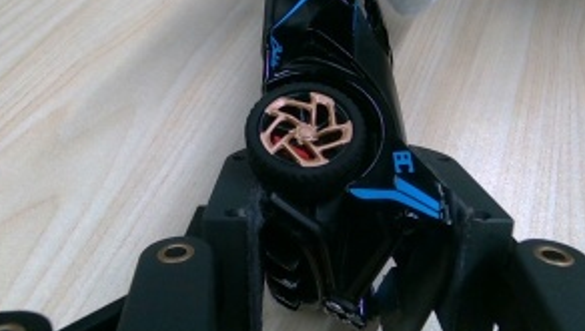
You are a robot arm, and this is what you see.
Measured from the camera, the spot at pixel (517, 255) is 0.07 m away.
Seen from the camera, the spot at pixel (281, 325) lies at a depth of 0.12 m.
The black-and-blue toy car located at (325, 113) is at a depth of 0.08 m.
Of the spot at pixel (171, 211) and the spot at pixel (557, 121), the lower depth value goes to the spot at pixel (171, 211).
